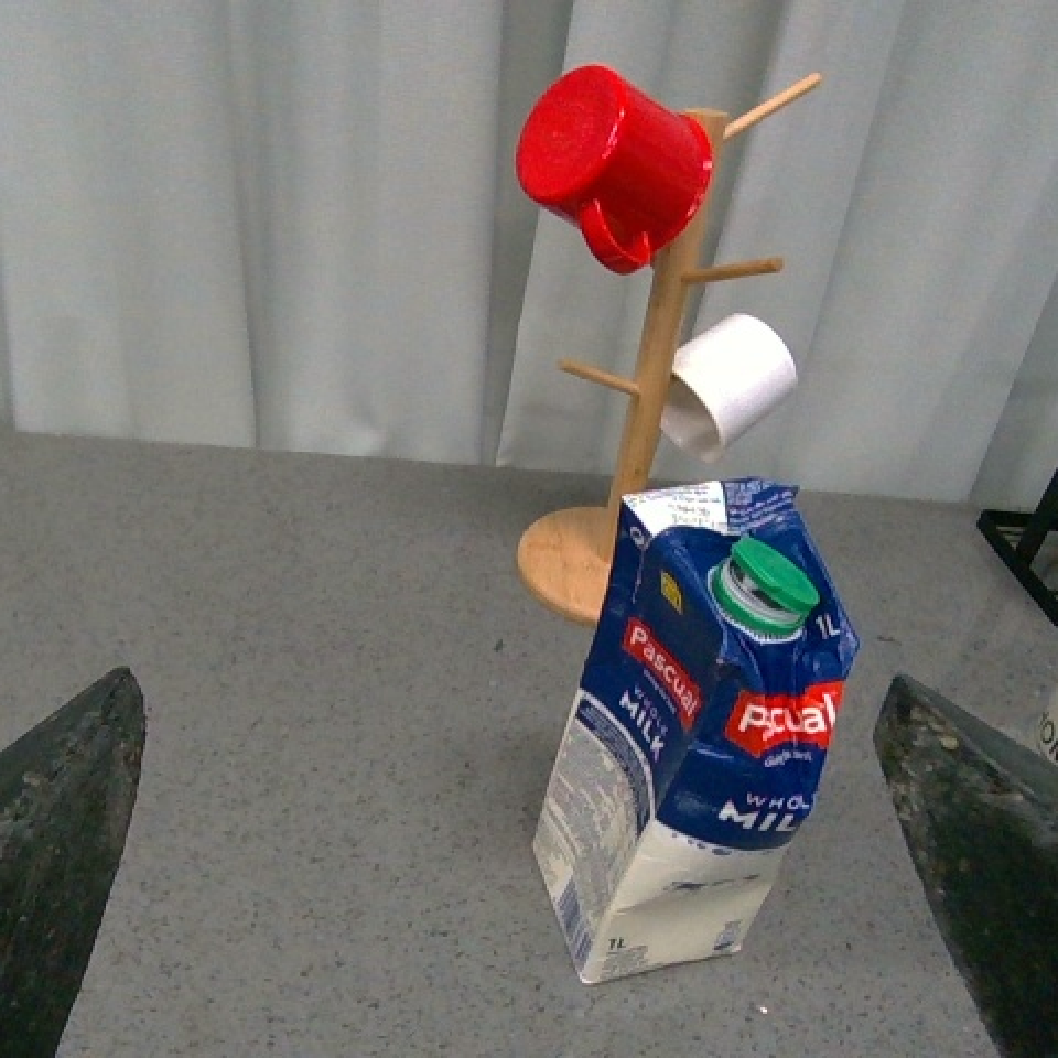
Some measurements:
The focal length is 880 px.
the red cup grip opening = 0.064m
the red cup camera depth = 0.396m
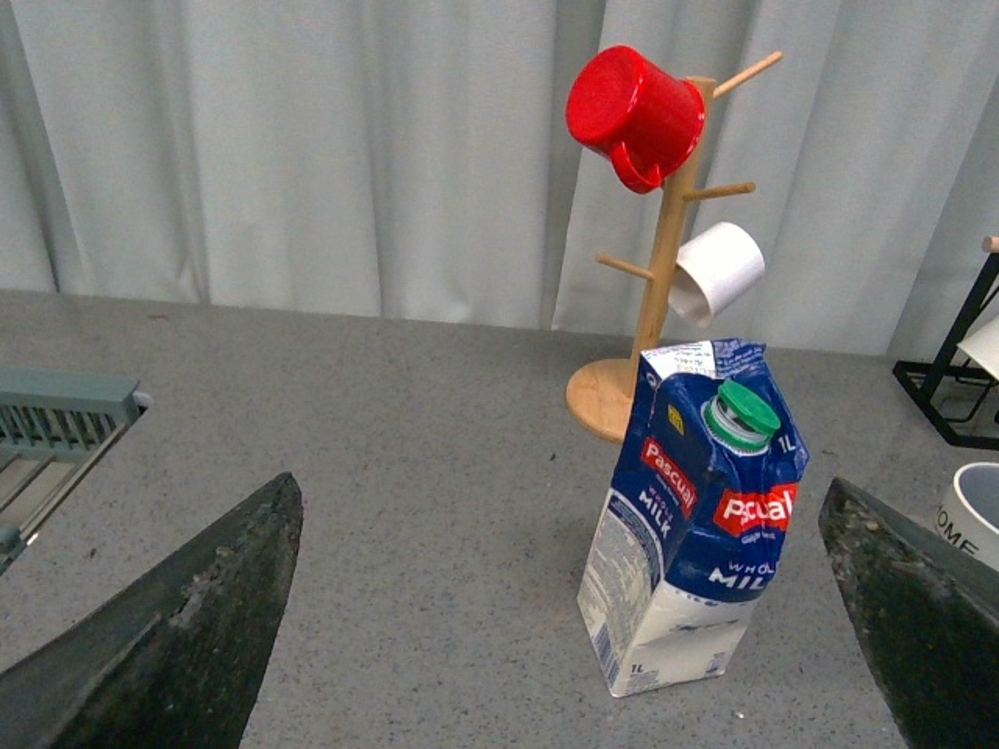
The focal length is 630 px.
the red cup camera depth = 0.396m
